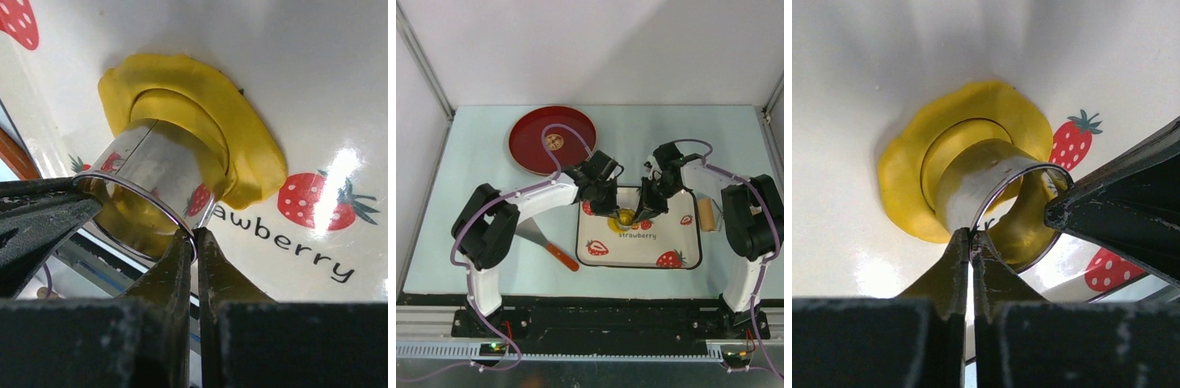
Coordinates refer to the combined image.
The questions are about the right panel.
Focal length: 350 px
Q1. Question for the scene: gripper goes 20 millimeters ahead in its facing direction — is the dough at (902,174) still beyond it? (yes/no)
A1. yes

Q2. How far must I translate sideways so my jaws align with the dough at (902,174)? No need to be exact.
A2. left 3 centimeters

